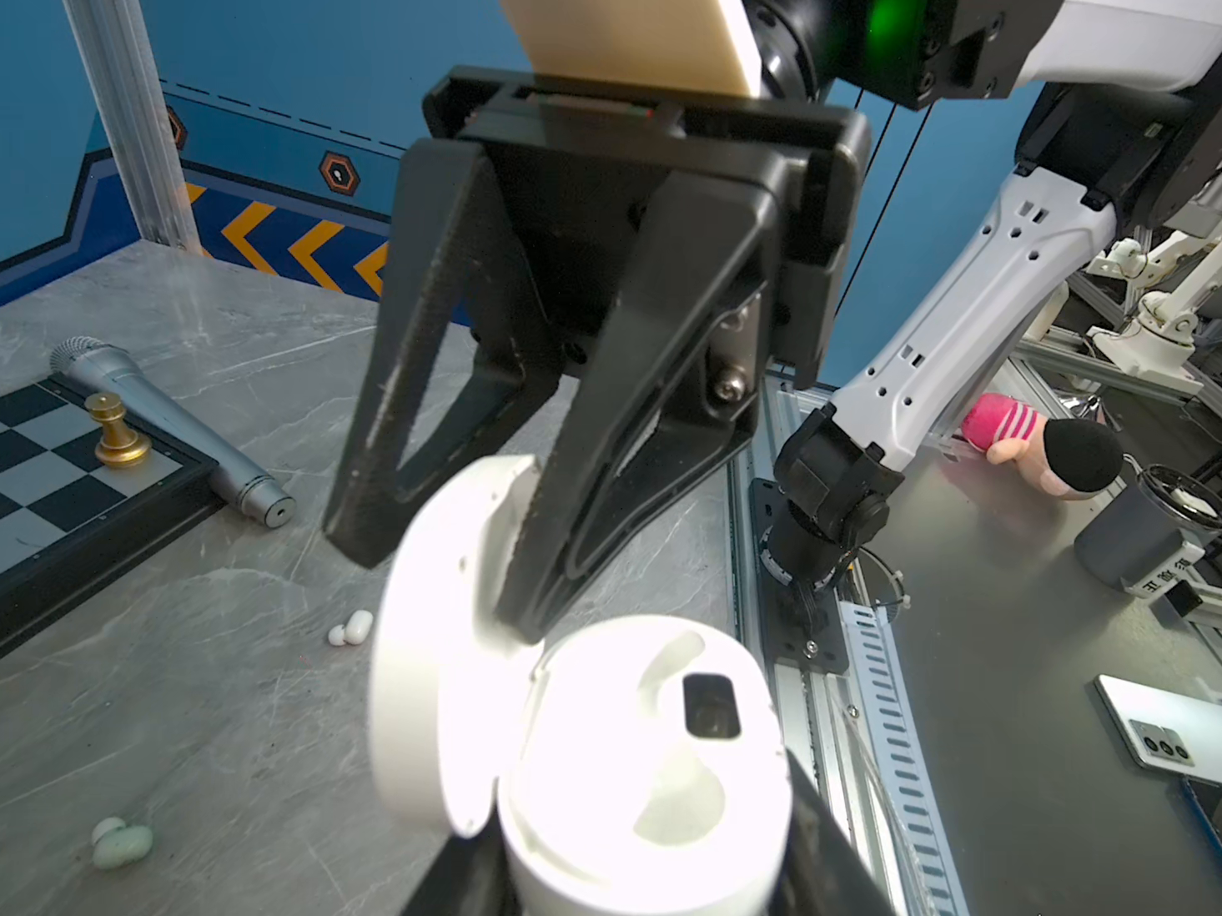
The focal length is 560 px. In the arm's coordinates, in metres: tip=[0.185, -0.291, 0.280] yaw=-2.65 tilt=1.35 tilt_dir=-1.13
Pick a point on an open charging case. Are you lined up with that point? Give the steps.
Open charging case: at (645, 751)
Going straight down, the gripper lands at: (640, 784)
Offset right in the picture ≈ -0.006 m
Offset up in the picture ≈ -0.008 m, after correcting for the viewing angle (in raw pixels, the point is above the landing spot)
Picture right, in the arm's axes = (cos(yaw), sin(yaw)) = (cos(-2.65), sin(-2.65)) = (-0.882, -0.472)
Picture up, in the arm's axes = (-sin(yaw), cos(yaw)) = (0.472, -0.882)
Move = offset right × picture right + offset up × picture up = -0.006 × (-0.882, -0.472) + (-0.008) × (0.472, -0.882) = (0.002, 0.010) m
New position = tip + move = (0.185, -0.291) + (0.002, 0.010) = (0.187, -0.281) m
Distance to move = √(0.002² + 0.010²) = 0.010 m
Lined up (within 0.02 m)? 0.010 < 0.02, so yes
